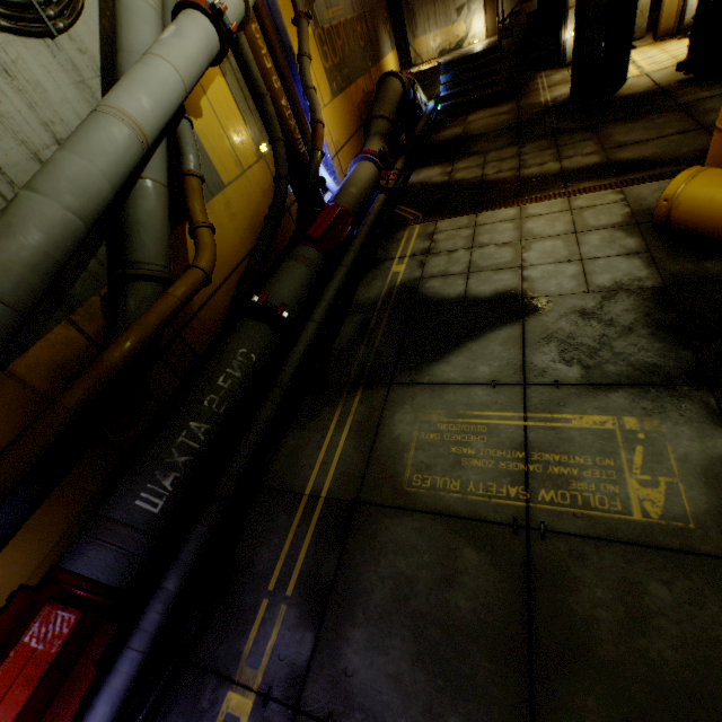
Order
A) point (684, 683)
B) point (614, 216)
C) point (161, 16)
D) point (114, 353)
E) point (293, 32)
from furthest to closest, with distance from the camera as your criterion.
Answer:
point (293, 32) > point (614, 216) > point (161, 16) > point (114, 353) > point (684, 683)

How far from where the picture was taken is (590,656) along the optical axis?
227 centimetres

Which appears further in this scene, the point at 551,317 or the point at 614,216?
the point at 614,216

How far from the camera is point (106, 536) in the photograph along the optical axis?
3.20 metres

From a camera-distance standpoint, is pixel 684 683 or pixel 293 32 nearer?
pixel 684 683

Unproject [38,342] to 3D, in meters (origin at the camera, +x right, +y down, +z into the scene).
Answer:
(-3.28, -0.19, 3.67)

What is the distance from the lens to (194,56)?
158 inches

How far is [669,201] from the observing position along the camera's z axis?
14.1ft

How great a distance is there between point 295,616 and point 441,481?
5.47 ft

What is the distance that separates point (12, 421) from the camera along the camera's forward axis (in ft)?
11.4

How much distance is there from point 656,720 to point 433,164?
408 inches

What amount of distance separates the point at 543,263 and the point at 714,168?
1.96 metres

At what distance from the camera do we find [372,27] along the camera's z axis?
12.4m

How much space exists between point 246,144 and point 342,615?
7234 mm

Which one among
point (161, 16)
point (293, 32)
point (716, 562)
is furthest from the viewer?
point (293, 32)

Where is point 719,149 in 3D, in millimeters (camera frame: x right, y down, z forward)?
(4267, -2520, 4301)

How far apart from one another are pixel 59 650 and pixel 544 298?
582cm

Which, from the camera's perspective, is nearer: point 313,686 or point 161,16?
point 313,686

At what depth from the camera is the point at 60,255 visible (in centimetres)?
284

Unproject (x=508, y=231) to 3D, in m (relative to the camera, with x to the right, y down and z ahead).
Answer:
(2.46, -2.16, 6.04)

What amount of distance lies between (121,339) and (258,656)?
2.99m

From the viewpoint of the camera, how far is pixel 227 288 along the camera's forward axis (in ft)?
19.8

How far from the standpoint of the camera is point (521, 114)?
1009 centimetres
